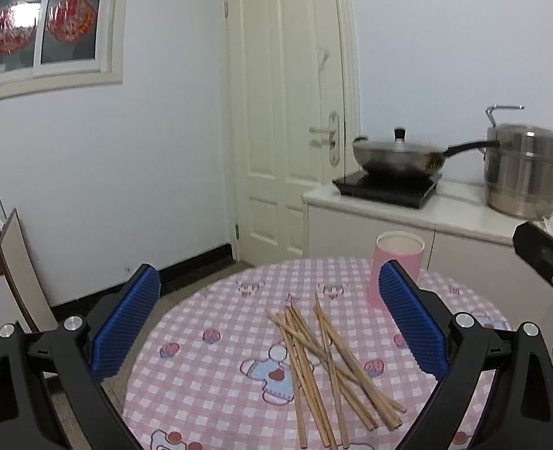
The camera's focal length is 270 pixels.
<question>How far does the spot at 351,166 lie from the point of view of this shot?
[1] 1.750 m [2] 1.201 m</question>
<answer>[2]</answer>
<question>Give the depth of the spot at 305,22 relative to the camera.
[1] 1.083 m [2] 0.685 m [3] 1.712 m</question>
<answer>[1]</answer>
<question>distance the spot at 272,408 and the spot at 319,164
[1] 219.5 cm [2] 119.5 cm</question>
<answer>[2]</answer>
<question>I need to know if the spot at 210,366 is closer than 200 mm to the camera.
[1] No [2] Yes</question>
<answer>[1]</answer>
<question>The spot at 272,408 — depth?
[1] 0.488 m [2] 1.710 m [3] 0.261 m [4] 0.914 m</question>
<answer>[3]</answer>
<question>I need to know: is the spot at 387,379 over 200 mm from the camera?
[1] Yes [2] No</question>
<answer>[1]</answer>
